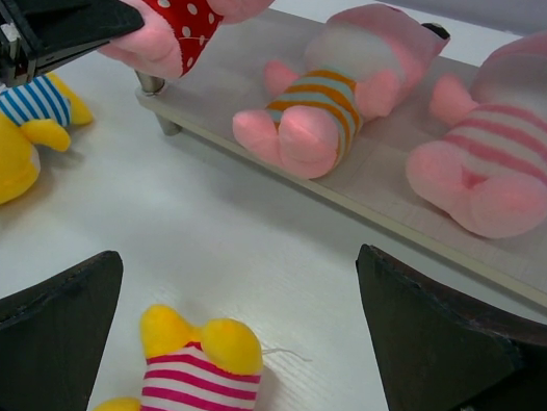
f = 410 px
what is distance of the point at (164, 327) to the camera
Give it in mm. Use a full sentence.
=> The point at (164, 327) has a depth from the camera of 286 millimeters.
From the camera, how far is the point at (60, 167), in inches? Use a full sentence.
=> The camera sees the point at (60, 167) at a depth of 19.3 inches.
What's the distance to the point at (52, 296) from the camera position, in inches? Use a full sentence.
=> From the viewpoint of this photo, the point at (52, 296) is 3.8 inches away.
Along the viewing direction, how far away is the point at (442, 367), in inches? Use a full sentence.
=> The camera is separated from the point at (442, 367) by 3.4 inches.
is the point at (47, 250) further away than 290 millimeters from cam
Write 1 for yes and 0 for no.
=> 1
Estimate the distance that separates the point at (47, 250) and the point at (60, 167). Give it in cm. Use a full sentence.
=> The point at (47, 250) and the point at (60, 167) sit about 11.7 centimeters from each other.
